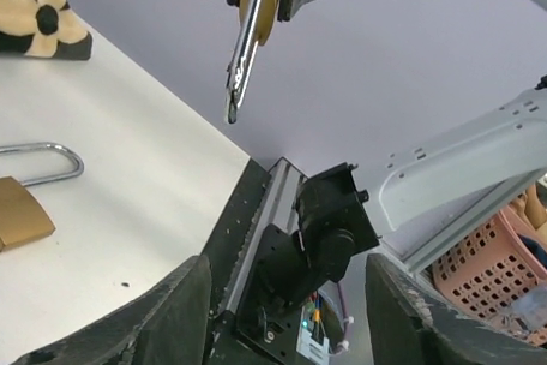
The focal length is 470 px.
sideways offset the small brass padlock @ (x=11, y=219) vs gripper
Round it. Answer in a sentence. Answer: The arm's lateral step to align the jaws with the small brass padlock @ (x=11, y=219) is 20 cm left.
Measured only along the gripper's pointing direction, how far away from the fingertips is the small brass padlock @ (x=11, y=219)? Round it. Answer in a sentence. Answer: The fingertips would come level with the small brass padlock @ (x=11, y=219) after a forward move of 13 cm.
